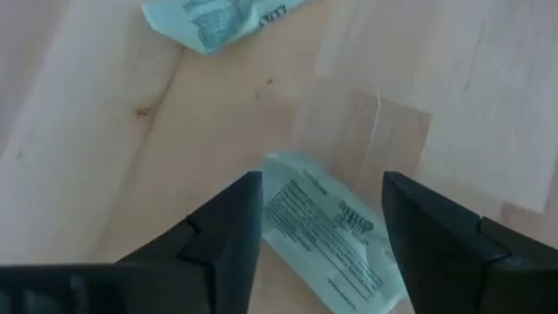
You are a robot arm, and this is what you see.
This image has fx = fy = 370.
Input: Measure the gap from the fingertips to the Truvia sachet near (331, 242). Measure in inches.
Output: 0.7
